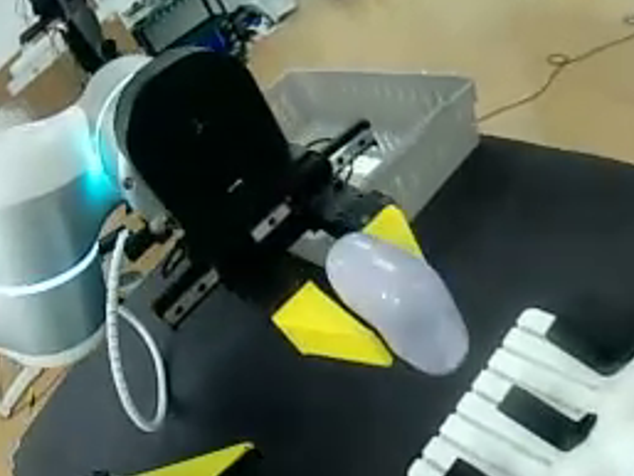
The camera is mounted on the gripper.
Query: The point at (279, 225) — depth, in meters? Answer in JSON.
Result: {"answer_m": 0.247}
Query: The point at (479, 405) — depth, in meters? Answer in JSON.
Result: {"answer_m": 0.326}
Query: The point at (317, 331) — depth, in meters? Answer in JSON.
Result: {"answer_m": 0.191}
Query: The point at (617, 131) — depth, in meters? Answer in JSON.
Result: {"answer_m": 1.531}
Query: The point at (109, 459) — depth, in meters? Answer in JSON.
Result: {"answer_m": 0.480}
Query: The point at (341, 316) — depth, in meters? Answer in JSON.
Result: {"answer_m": 0.186}
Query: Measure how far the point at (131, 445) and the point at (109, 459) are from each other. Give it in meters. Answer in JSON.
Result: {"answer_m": 0.037}
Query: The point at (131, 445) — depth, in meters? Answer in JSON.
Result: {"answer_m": 0.477}
